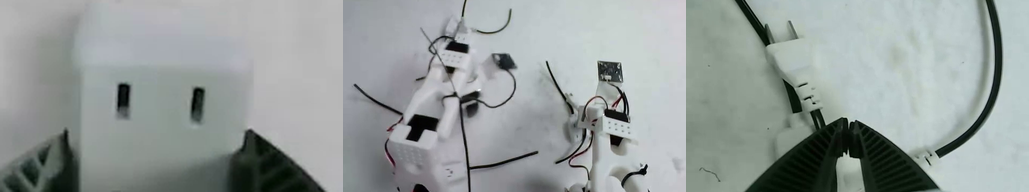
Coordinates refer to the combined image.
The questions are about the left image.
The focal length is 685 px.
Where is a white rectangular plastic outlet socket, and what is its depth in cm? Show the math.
Pixel: (159, 70)
Edge pixels: (73, 141), (242, 141)
Span in pixels = 242 - 73 = 169 px
Real span ~ 2.9 cm
Depth = focal length * real span / span in pixels = 685 * 2.9 / 169 = 11.8 cm
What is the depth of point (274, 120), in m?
0.14
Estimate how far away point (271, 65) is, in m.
0.13
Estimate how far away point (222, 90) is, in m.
0.11
